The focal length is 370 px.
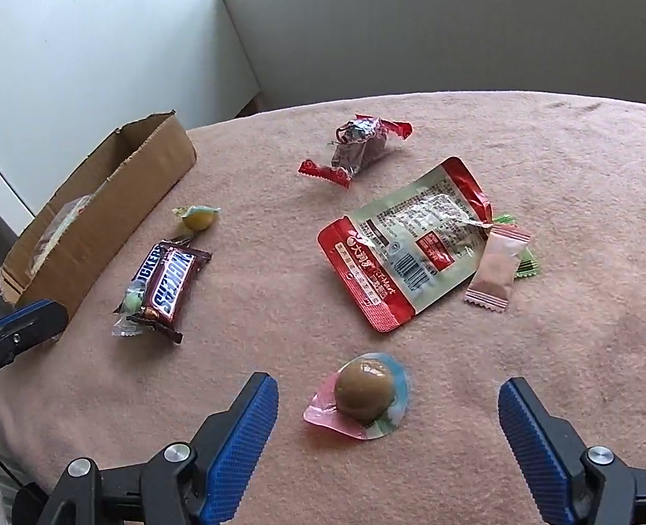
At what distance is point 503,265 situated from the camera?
0.169m

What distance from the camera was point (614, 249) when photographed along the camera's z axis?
157 mm

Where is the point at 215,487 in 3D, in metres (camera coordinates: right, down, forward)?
(-0.026, 0.048, 0.066)

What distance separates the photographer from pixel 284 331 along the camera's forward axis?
19.9cm

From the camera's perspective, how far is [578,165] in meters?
0.206

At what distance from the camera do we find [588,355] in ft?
0.423

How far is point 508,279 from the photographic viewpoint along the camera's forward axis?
0.542 feet

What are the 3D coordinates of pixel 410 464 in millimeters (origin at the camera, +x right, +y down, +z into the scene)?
(34, 84, 132)

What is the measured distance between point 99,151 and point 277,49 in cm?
52.3

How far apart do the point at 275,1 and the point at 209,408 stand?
0.815 meters

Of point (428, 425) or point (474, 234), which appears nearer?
point (428, 425)

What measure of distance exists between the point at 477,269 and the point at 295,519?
0.497 feet

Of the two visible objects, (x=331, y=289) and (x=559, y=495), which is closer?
(x=559, y=495)

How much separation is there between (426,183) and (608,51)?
0.688 m

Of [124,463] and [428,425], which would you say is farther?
[124,463]

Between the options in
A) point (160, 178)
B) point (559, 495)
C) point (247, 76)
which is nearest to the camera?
point (559, 495)

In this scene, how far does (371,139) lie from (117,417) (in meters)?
0.264

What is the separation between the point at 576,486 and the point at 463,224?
0.494 feet

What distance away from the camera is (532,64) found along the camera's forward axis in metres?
0.585

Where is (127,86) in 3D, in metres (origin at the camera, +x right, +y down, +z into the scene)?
(-0.353, -0.305, 0.519)

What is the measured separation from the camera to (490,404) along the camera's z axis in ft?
0.447

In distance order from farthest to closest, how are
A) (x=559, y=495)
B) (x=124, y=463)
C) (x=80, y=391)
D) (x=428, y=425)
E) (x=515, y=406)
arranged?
(x=80, y=391), (x=124, y=463), (x=428, y=425), (x=515, y=406), (x=559, y=495)

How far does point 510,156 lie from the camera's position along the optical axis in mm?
233
